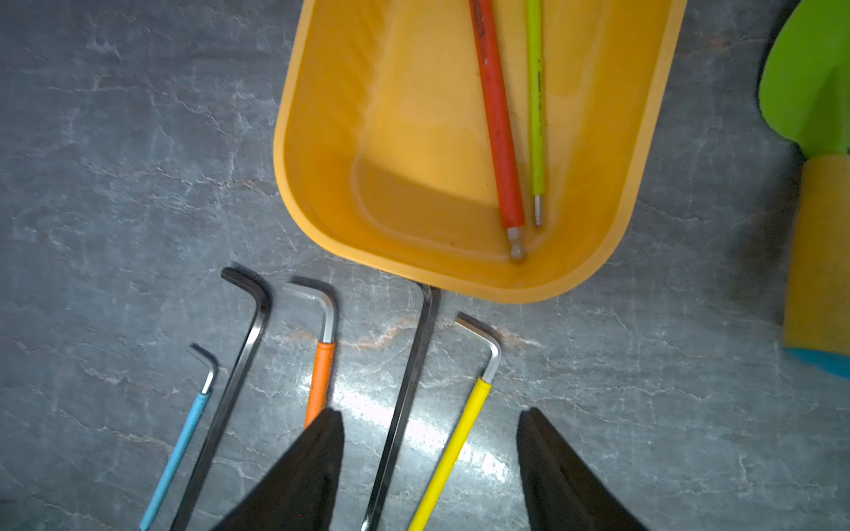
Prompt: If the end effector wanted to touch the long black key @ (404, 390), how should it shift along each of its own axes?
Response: Left 0.6 inches / down 2.8 inches / forward 3.1 inches.

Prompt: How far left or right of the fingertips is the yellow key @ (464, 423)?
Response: Right 0.9 inches.

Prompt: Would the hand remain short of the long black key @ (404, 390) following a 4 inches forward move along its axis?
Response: No.

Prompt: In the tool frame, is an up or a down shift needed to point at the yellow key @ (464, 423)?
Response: Down.

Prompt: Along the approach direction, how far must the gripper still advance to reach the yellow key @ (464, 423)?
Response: 2.5 inches.

